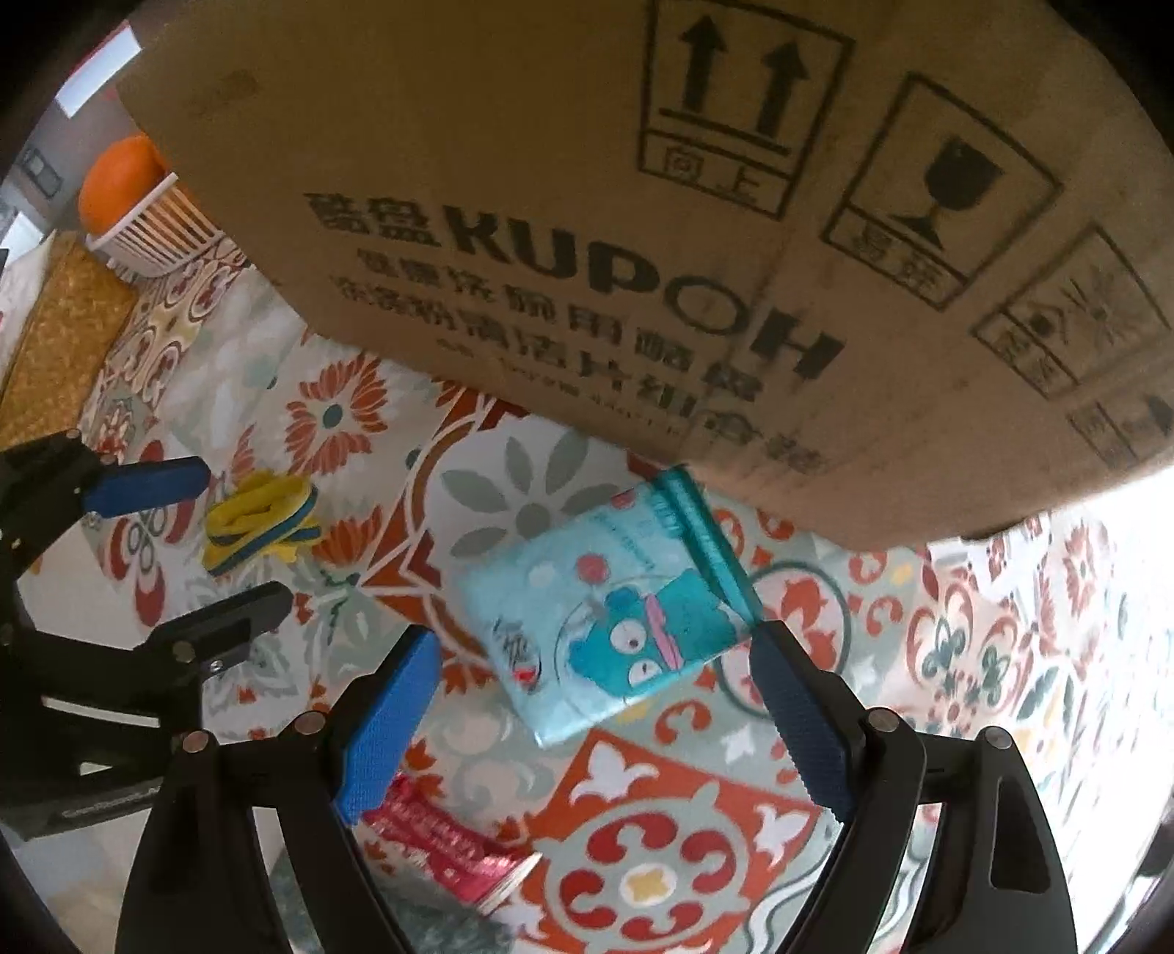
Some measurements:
1. Which way would a fan aimed from the cartoon fish at the red packet seen at (454, 856) push the air, right or left as seen by the camera?
left
2. From the camera's view, the cartoon fish is not on which side of the red packet seen at (454, 856): right or left?
left
